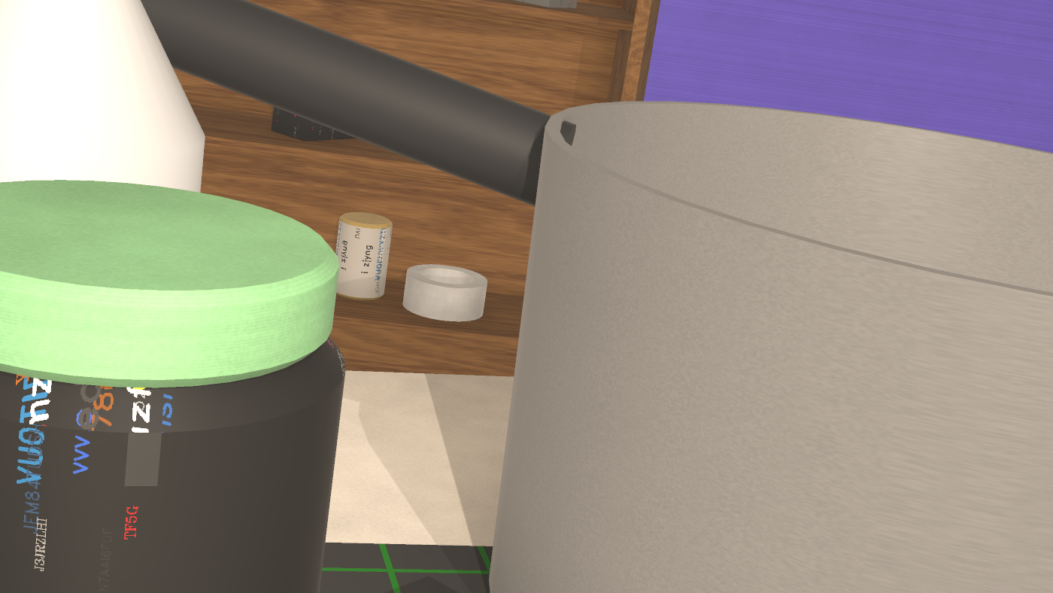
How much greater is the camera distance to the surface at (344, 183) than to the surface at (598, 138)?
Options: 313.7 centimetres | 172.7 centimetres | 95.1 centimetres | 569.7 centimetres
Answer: 172.7 centimetres
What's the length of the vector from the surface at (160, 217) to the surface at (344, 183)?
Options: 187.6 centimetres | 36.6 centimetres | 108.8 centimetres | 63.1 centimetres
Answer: 187.6 centimetres
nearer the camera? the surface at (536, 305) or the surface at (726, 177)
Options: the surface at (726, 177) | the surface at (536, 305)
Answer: the surface at (536, 305)
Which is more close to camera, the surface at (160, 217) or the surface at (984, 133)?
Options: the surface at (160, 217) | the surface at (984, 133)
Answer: the surface at (160, 217)
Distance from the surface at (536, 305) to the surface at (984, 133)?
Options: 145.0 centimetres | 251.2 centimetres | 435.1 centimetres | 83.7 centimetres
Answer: 251.2 centimetres
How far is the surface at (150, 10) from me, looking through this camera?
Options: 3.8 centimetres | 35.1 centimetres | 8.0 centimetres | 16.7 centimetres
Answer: 35.1 centimetres
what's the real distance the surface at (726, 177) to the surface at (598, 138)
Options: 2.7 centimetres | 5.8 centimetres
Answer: 5.8 centimetres
